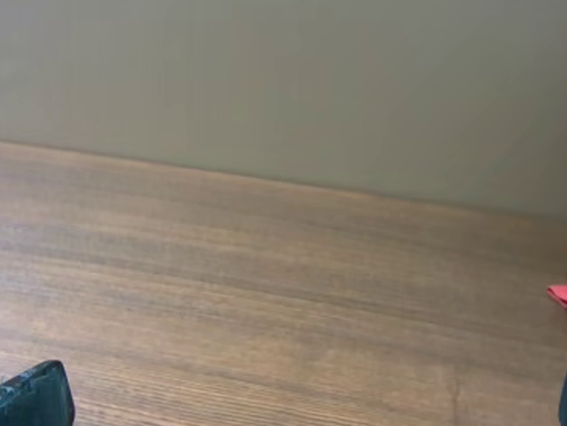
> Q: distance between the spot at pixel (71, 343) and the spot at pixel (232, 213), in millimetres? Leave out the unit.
225
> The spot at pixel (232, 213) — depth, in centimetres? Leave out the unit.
55.1
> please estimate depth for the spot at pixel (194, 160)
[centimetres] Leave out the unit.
64.0
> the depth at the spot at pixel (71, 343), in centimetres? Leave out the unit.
36.6
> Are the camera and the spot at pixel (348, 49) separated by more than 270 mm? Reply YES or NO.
YES
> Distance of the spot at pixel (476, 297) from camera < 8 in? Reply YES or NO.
NO
